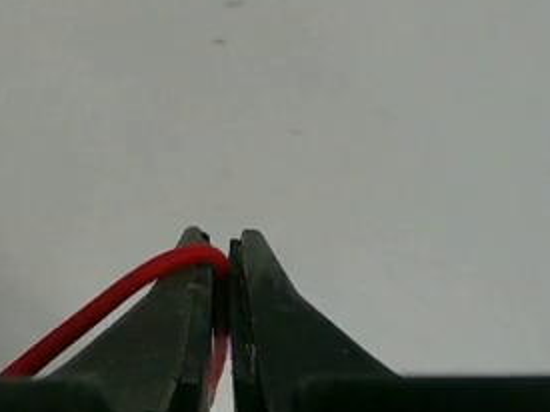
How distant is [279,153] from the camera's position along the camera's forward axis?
1.474 feet

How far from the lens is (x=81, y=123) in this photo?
1.390 feet

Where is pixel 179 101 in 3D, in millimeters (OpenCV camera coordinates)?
(-55, -60, 441)

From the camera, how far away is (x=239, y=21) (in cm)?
46.2

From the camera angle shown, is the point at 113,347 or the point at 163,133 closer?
the point at 113,347

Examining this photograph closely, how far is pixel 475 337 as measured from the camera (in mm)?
455

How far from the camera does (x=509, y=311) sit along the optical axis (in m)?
0.463

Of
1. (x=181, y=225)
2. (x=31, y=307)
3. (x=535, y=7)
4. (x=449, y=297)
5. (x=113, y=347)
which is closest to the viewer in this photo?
(x=113, y=347)

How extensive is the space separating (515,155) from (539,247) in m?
0.057

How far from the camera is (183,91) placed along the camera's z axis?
443 millimetres

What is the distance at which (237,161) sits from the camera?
0.442 meters

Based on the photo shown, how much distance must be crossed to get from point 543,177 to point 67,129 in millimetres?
286

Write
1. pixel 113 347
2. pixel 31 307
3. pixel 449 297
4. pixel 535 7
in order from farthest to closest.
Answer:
pixel 535 7
pixel 449 297
pixel 31 307
pixel 113 347

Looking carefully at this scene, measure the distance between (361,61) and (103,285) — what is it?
20.3 centimetres

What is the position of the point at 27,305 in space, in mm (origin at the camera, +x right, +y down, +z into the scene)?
(-125, 50, 396)

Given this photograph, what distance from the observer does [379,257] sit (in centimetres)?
45.0

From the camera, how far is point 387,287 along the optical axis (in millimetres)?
448

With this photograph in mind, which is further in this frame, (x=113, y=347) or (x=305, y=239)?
(x=305, y=239)

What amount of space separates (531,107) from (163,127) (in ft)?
0.765

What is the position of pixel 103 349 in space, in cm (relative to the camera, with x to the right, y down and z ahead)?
(-2.0, 1.6, 9.0)

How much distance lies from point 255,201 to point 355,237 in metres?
0.060

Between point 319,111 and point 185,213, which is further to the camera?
point 319,111
